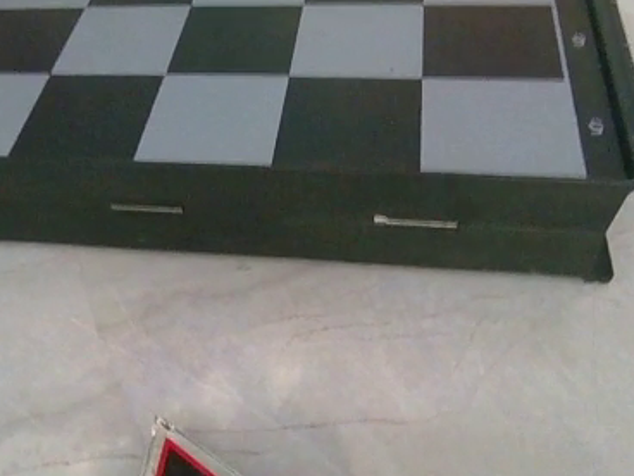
What's the camera depth reading for the chequered board at (167, 62)?
1) 10.4cm
2) 22.3cm
3) 2.2cm
4) 4.8cm
Answer:
2
Estimate depth: the surface at (538, 450).
1) 28.6cm
2) 17.6cm
Answer:
2
Would you say the surface at (267, 311) or the surface at (524, 445) is farther from the camera?
1) the surface at (267, 311)
2) the surface at (524, 445)
Answer:
1
